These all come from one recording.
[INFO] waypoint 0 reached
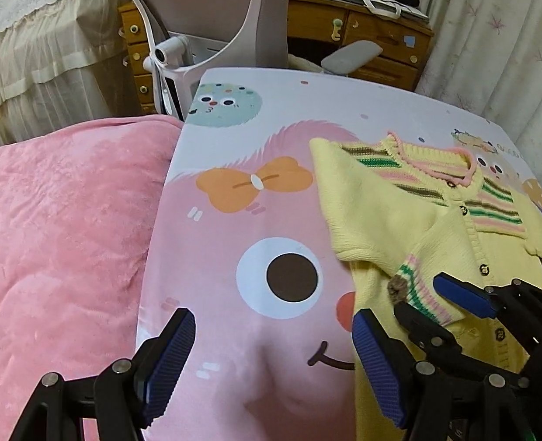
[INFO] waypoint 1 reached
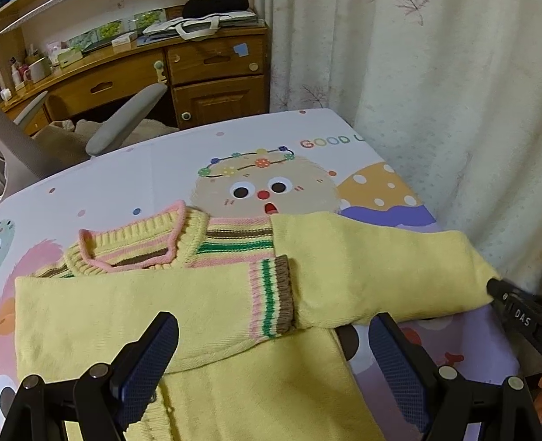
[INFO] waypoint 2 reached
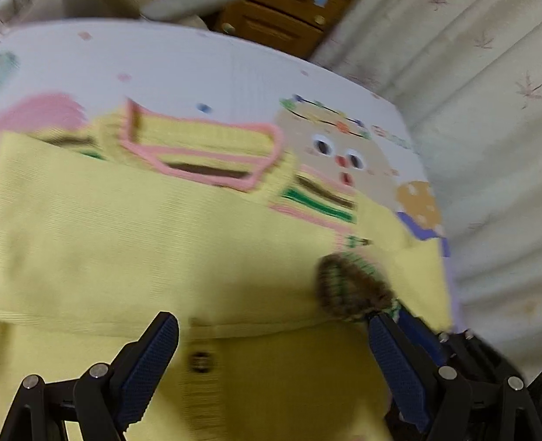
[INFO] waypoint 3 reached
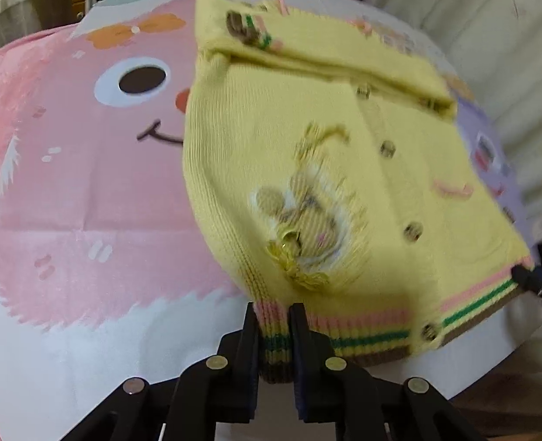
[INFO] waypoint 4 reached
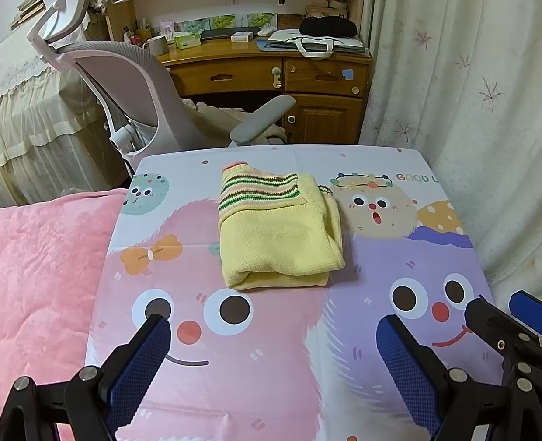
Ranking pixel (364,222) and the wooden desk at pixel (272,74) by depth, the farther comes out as the wooden desk at pixel (272,74).
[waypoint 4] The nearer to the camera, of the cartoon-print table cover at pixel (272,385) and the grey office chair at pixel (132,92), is the cartoon-print table cover.
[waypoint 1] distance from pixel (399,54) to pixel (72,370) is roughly 55.0 cm
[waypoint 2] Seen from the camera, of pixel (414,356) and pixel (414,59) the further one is pixel (414,59).
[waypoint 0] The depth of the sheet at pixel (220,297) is 19.6 cm.
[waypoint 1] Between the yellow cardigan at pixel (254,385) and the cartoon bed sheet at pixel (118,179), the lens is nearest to the yellow cardigan.
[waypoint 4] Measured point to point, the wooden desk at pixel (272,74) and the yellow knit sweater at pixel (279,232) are 86.6 cm apart.
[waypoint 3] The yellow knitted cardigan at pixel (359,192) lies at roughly 19.1 cm from the camera.
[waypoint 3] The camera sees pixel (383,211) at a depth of 18.9 cm.
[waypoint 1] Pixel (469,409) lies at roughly 4.5 cm from the camera.
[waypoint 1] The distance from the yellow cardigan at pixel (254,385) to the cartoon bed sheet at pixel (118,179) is 31.9 cm.
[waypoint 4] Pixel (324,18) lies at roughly 89.4 cm from the camera.
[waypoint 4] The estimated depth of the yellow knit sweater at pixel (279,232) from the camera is 34.7 cm.
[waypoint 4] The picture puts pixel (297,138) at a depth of 118.6 cm.
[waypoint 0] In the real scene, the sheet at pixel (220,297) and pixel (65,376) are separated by 29.1 cm, point to point.
